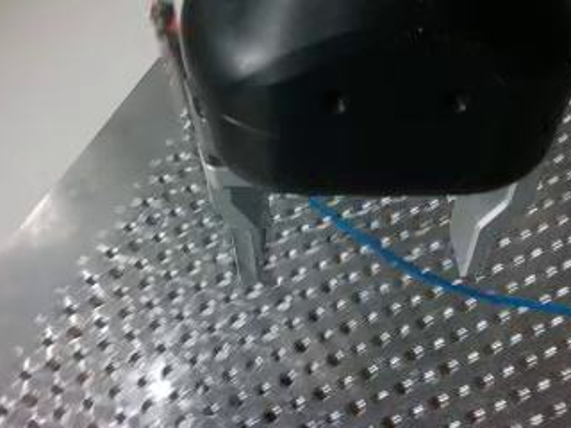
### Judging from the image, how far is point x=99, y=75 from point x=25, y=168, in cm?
Approximately 9.2 cm.

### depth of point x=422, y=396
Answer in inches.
Approximately 11.3 in.

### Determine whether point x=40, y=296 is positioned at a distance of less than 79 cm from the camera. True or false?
True.

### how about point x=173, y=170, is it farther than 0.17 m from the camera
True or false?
True.

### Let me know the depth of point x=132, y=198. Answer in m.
Approximately 0.357 m.

